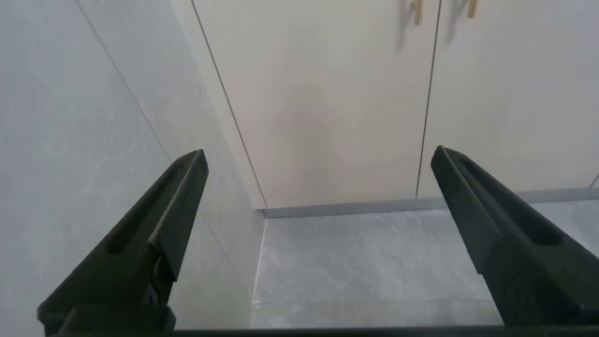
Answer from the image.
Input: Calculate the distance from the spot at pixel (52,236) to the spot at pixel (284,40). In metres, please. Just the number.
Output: 0.441
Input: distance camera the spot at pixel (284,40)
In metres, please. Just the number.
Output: 0.531
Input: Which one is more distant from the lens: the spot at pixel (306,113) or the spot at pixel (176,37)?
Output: spot at pixel (306,113)
